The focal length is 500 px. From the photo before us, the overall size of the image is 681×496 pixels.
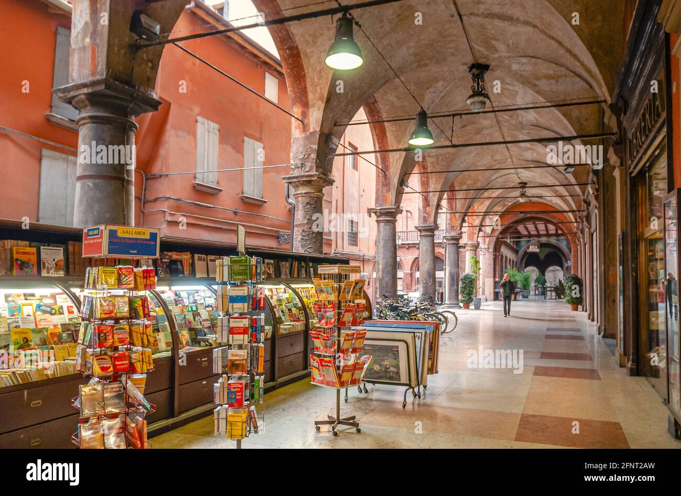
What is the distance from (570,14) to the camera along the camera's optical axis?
6.96 metres

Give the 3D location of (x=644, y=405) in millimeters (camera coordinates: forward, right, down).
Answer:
(5066, 3096, 1603)

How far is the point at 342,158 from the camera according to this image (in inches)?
750

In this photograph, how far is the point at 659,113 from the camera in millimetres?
4703

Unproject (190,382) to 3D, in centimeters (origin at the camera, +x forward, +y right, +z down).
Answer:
(449, -135, 121)

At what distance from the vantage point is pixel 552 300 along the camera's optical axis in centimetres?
2981

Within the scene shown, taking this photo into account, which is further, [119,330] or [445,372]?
[445,372]

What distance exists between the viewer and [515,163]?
19.1 m

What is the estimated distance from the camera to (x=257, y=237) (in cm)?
1444

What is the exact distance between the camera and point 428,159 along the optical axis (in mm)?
15719

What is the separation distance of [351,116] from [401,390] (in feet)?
17.5

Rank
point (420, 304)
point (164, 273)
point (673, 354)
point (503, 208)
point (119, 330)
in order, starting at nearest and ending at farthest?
point (119, 330) < point (673, 354) < point (164, 273) < point (420, 304) < point (503, 208)

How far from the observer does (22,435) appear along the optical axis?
3.16 metres

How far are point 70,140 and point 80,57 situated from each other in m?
5.82

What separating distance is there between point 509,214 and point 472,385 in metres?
25.1

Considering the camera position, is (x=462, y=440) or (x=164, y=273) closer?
(x=462, y=440)

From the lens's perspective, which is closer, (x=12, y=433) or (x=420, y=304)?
(x=12, y=433)

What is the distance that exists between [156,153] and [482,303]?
701 inches

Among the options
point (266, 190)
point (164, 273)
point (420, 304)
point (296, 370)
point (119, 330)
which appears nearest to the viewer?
point (119, 330)

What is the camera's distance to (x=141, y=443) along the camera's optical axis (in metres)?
3.07

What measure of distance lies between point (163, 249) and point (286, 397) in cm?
206

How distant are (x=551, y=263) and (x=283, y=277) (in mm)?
44129

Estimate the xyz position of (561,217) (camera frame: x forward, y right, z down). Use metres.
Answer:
(28.53, 12.69, -1.73)
